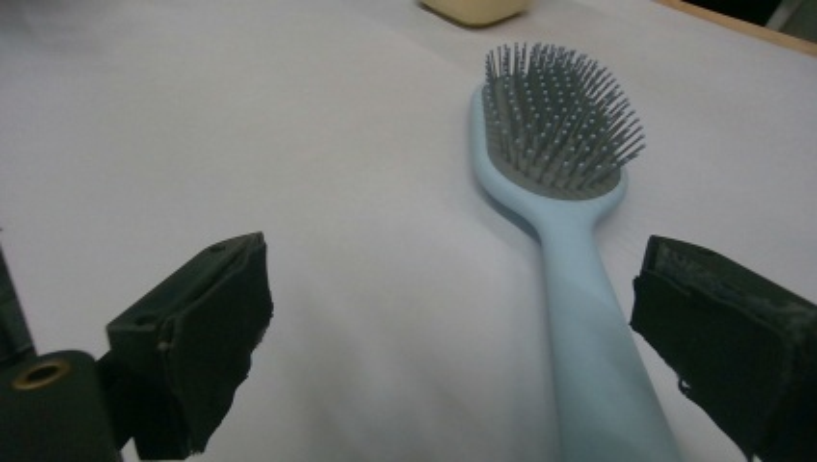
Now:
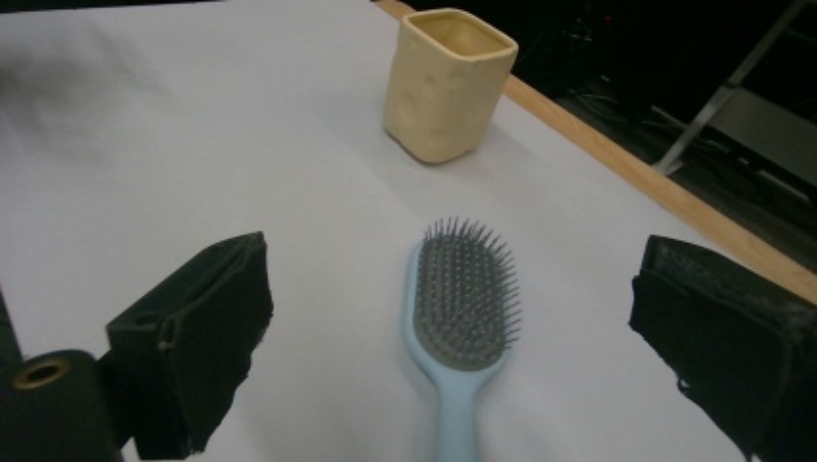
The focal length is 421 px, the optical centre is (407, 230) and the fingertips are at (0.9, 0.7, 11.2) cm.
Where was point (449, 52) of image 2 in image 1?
out of view
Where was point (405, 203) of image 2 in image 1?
[454, 61]
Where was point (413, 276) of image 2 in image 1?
[478, 112]
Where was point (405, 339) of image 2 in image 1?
[479, 177]
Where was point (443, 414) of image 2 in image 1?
[550, 253]
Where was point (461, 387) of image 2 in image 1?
[571, 218]
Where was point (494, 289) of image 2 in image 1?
[592, 106]
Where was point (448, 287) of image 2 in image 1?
[528, 112]
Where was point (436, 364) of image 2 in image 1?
[530, 195]
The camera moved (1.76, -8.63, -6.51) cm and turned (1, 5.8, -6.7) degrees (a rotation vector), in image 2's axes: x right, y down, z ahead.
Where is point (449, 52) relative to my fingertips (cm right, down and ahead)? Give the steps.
In image 1: out of view, so can't triangulate
Estimated depth ≈ 32.0 cm
Right of the camera = (x - centre x) * depth / focal length = (449 - 407) * 32.0 / 421 = 3.2 cm
Down from the camera = (y - centre y) * depth / focal length = (52 - 230) * 32.0 / 421 = -13.5 cm
From the fingertips = (right, down, depth) - fingertips = (3.2, -13.5, 32.0) - (0.9, 0.7, 11.2) = (2.3, -14.2, 20.8) cm
Between the fingers? no
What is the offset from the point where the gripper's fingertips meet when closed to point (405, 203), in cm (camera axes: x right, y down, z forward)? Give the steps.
In image 1: (454, 61)
Lens distortion: small
Corrected for the turn = (454, 61) rotated by (-1, -5.8, 6.7) degrees = (430, 75)
Disparity in y = 75 - 203 = -128 px
Pixels from centre = 75 - 230 = -155 px
Depth = (focal length * move down - pixels from centre * move ahead) / disparity = (421 * (-8.63) - (-155) * (-6.51)) / (-128) = (-3633.23 - 1009.05) / (-128) = -4642.28 / (-128) = 36.3 cm
Right of the camera = (x - centre x) * depth / focal length = (405 - 407) * 36.3 / 421 = -0.2 cm
Down from the camera = (y - centre y) * depth / focal length = (203 - 230) * 36.3 / 421 = -2.3 cm
From the fingertips = (right, down, depth) - fingertips = (-0.2, -2.3, 36.3) - (0.9, 0.7, 11.2) = (-1.1, -3.0, 25.1) cm
Between the fingers? no
